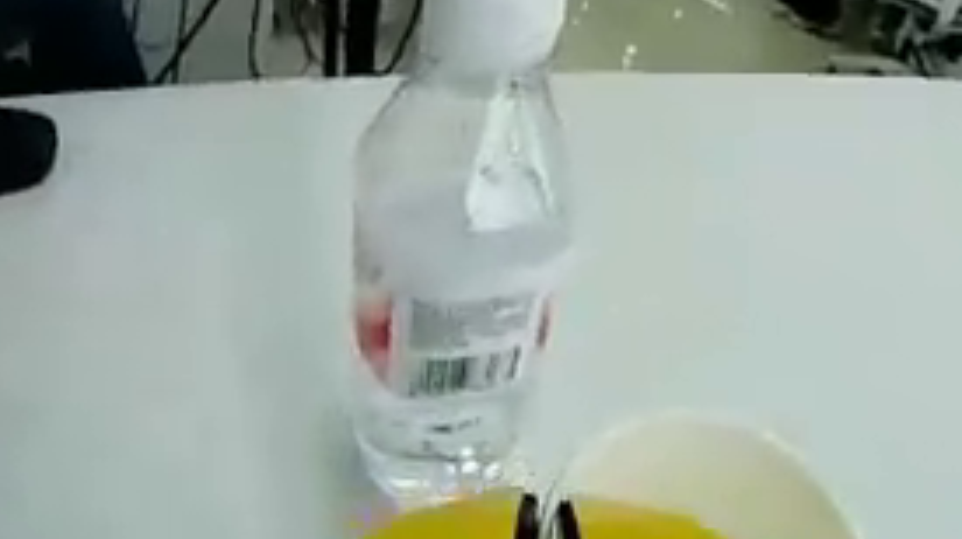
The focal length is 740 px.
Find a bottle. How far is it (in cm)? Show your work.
Pixel: (456, 166)
Edges: (354, 224), (567, 228)
Size in pixels = sqrt((567 - 354)**2 + (228 - 224)**2) = 213 px
Real size ~ 5.5 cm
Depth = focal length * real size / size in pixels = 740 * 5.5 / 213 = 19.1 cm
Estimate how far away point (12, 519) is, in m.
0.182
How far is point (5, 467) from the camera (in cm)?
19.7
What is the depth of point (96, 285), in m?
0.285
